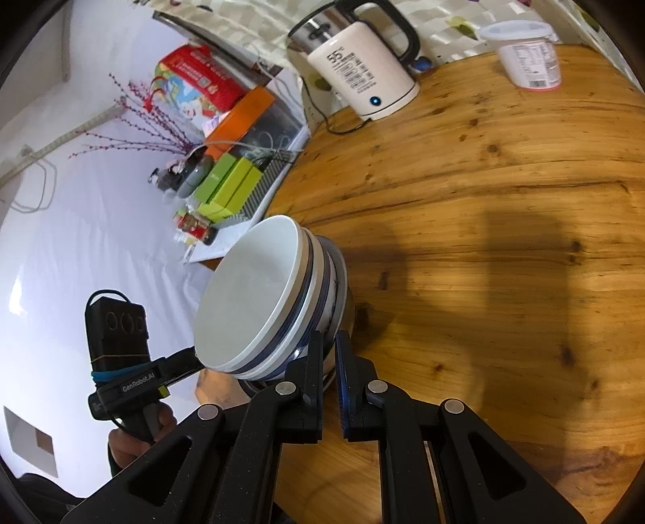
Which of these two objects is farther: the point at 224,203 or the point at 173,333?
the point at 173,333

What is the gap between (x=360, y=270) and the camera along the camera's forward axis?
0.823 ft

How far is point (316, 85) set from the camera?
0.549 m

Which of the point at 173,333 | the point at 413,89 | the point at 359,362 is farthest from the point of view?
the point at 173,333

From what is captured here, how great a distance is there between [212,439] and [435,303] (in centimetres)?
17.3

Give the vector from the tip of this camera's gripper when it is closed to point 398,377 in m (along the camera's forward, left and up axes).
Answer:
(0.041, -0.056, -0.042)

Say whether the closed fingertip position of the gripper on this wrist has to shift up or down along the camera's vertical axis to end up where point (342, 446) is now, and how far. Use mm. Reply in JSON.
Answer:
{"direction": "down", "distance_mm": 106}

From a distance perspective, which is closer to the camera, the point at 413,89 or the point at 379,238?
the point at 379,238

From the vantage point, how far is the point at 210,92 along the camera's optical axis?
526mm

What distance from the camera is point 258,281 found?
178mm

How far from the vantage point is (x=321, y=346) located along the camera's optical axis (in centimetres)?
10.5

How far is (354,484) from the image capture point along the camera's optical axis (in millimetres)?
141

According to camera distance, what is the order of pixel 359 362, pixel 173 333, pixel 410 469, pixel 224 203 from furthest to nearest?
pixel 173 333 > pixel 224 203 > pixel 359 362 > pixel 410 469

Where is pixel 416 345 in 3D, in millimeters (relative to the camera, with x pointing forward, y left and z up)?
(173, -71, -54)

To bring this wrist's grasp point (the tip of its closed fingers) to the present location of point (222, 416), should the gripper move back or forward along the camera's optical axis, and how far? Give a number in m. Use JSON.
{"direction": "back", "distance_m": 0.065}

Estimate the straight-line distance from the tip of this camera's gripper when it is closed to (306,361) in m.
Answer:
0.035

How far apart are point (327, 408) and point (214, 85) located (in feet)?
2.667

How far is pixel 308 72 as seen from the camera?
464mm

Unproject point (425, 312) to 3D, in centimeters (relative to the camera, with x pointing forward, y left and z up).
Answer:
(18.0, -8.0, -3.0)

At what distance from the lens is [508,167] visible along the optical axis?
0.558 feet

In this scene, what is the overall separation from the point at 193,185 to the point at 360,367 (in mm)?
684

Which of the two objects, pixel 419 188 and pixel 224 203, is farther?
pixel 224 203

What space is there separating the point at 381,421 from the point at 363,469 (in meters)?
0.134

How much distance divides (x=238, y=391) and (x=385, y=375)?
0.730 ft

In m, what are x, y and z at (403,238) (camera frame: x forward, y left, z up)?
(0.230, -0.079, 0.034)

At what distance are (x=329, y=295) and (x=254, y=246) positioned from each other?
0.078 m

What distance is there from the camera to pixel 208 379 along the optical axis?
0.378m
